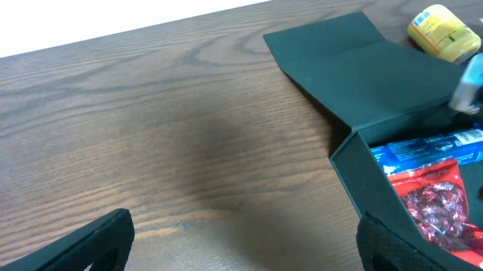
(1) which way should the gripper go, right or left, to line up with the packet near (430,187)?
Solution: Right
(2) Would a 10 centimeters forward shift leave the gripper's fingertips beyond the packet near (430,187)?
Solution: No
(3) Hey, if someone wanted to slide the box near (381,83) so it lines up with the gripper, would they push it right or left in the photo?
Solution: Left
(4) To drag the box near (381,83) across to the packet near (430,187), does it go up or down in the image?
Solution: Down
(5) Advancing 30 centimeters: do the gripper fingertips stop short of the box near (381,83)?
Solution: No
